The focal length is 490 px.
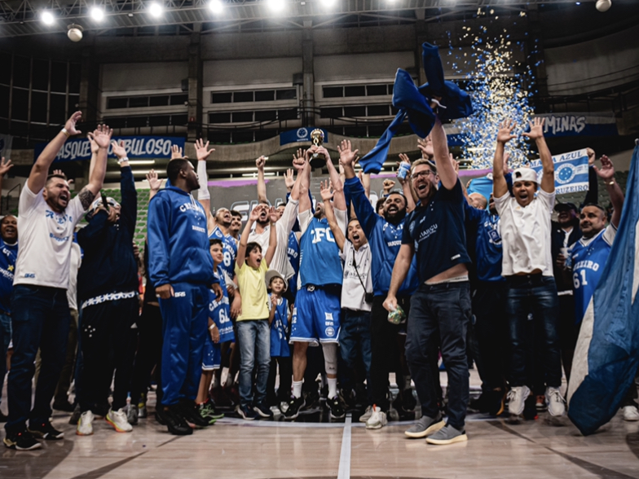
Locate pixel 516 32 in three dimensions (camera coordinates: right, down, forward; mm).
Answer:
(8119, -8557, 20229)

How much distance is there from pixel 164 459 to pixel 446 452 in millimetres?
1594

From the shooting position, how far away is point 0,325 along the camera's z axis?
167 inches

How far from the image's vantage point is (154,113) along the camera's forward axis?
21504mm

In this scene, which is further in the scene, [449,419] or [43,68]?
[43,68]

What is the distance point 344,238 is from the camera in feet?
15.7

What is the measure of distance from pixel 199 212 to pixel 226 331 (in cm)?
137

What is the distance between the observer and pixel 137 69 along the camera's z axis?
855 inches

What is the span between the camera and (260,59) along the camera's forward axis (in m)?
21.5

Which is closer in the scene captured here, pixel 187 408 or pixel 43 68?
pixel 187 408

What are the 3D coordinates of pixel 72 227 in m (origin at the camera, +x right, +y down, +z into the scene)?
(-1.82, -0.09, 3.57)

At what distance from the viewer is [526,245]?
3.85 m

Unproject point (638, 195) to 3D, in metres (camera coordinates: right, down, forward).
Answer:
(2.13, -0.30, 3.28)

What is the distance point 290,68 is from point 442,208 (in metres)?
19.5

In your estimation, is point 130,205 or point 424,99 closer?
point 424,99

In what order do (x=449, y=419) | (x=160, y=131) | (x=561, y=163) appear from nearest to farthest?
(x=449, y=419)
(x=561, y=163)
(x=160, y=131)

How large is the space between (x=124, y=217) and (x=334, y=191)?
6.52 ft

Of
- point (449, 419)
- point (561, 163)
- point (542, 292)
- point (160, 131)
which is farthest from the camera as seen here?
point (160, 131)

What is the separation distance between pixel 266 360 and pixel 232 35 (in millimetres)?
19971

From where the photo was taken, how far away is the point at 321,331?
4.44 m

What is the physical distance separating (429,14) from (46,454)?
2166 cm

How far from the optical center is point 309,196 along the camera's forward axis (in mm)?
5319

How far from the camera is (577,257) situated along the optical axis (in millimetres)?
4311
